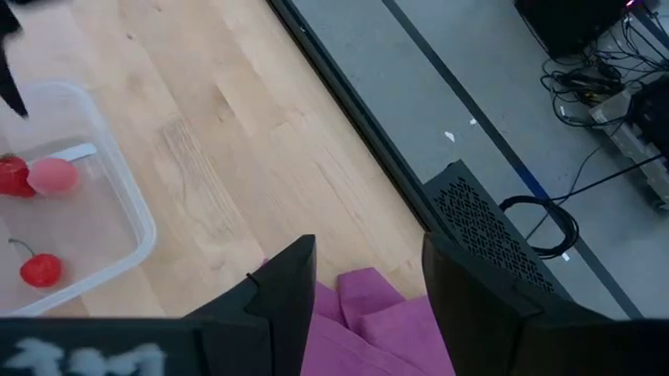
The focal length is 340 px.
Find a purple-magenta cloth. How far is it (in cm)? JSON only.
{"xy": [374, 335], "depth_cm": 27.7}
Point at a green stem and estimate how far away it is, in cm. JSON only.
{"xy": [13, 240], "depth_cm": 26.6}
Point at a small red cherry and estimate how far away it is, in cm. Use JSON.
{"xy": [40, 272], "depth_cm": 24.8}
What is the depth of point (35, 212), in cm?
27.9
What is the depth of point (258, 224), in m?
0.323
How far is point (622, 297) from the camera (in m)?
1.430
